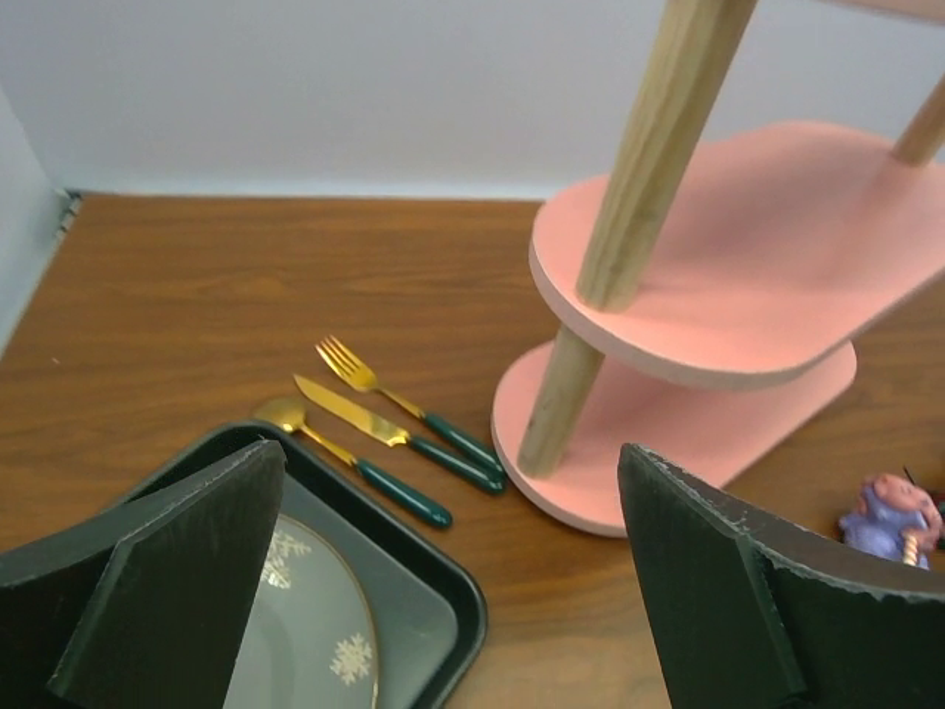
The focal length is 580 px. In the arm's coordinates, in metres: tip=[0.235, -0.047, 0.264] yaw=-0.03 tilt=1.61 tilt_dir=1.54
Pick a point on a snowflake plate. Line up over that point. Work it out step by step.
Snowflake plate: at (310, 646)
Going straight down, the gripper lands at: (418, 704)
Offset right in the picture ~ -0.065 m
Offset up in the picture ~ 0.026 m
Picture right, in the arm's axes = (cos(yaw), sin(yaw)) = (cos(-0.03), sin(-0.03)) = (1.000, -0.030)
Picture up, in the arm's axes = (-sin(yaw), cos(yaw)) = (0.030, 1.000)
Move = offset right * picture right + offset up * picture up = -0.065 * (1.000, -0.030) + 0.026 * (0.030, 1.000) = (-0.064, 0.028) m
Goal = tip + move = (0.235, -0.047) + (-0.064, 0.028) = (0.171, -0.019) m
Distance to move = sqrt((-0.064)**2 + 0.028**2) = 0.070 m
Lined up before moving (within 0.02 m)? 0.070 >= 0.02, so no
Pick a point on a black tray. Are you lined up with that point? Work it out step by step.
Black tray: at (428, 604)
Going straight down, the gripper lands at: (418, 704)
Offset right in the picture ~ 0.003 m
Offset up in the picture ~ 0.057 m
Picture right, in the arm's axes = (cos(yaw), sin(yaw)) = (cos(-0.03), sin(-0.03)) = (1.000, -0.030)
Picture up, in the arm's axes = (-sin(yaw), cos(yaw)) = (0.030, 1.000)
Move = offset right * picture right + offset up * picture up = 0.003 * (1.000, -0.030) + 0.057 * (0.030, 1.000) = (0.005, 0.057) m
Goal = tip + move = (0.235, -0.047) + (0.005, 0.057) = (0.240, 0.010) m
Distance to move = sqrt(0.005**2 + 0.057**2) = 0.057 m
Lined up (within 0.02 m)? 0.057 >= 0.02, so no
